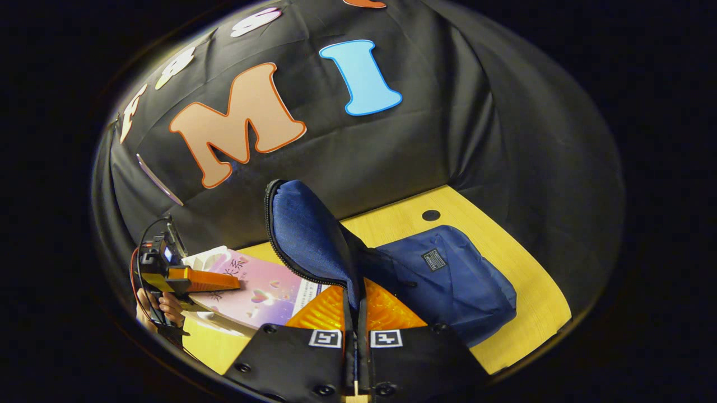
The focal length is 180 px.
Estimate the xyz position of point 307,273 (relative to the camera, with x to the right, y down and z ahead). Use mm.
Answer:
(-36, 52, 113)

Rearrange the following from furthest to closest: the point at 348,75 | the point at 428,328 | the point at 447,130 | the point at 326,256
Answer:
1. the point at 447,130
2. the point at 348,75
3. the point at 326,256
4. the point at 428,328

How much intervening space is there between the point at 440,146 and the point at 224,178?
63.5cm

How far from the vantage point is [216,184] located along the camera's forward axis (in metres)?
0.39

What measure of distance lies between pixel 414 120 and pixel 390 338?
0.51 metres

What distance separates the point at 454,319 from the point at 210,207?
0.69 metres

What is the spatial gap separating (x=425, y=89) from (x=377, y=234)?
47.7cm

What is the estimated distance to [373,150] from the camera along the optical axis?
44.9 centimetres

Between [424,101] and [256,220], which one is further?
[256,220]

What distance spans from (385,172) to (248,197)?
407mm

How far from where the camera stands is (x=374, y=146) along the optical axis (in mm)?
442

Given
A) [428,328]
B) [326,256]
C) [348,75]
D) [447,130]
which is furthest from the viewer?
[447,130]

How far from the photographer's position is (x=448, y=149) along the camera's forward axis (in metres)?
0.48

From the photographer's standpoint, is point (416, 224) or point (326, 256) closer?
point (326, 256)

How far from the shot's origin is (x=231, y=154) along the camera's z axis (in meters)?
0.35

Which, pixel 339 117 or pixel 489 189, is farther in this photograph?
pixel 489 189

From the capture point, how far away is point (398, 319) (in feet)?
0.26

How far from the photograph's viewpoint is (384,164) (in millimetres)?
479

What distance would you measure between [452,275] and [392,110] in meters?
0.44

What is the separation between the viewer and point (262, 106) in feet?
1.03

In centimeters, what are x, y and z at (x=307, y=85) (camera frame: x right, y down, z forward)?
(-12.2, -32.4, 31.7)

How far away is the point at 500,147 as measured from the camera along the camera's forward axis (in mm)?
427

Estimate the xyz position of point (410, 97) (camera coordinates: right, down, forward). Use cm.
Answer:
(13.4, -32.7, 37.2)
